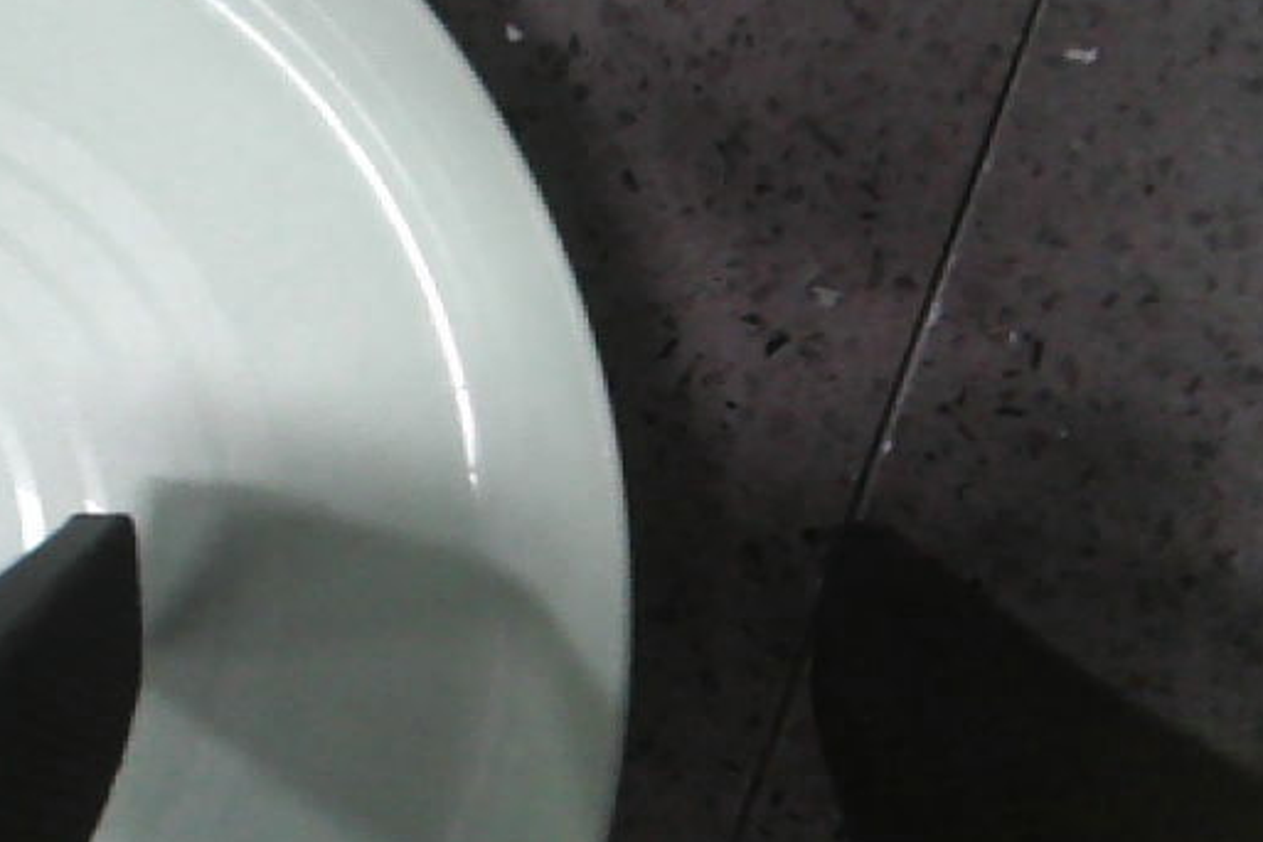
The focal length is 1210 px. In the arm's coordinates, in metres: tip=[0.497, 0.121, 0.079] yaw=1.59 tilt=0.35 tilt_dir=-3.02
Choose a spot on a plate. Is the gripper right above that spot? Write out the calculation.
Plate: pixel (114, 200)
Going straight down, the gripper lands at: (497, 559)
Offset right in the picture ≈ -0.047 m
Offset up in the picture ≈ 0.041 m
Picture right, in the arm's axes = (cos(yaw), sin(yaw)) = (cos(1.59), sin(1.59)) = (-0.019, 1.000)
Picture up, in the arm's axes = (-sin(yaw), cos(yaw)) = (-1.000, -0.019)
Move = offset right * picture right + offset up * picture up = -0.047 * (-0.019, 1.000) + 0.041 * (-1.000, -0.019) = (-0.040, -0.048) m
Goal = tip + move = (0.497, 0.121) + (-0.040, -0.048) = (0.457, 0.073) m
Length of the move = sqrt((-0.040)^2 + (-0.048)^2) = 0.062 m
Lined up (within 0.02 m)? 0.062 >= 0.02, so no
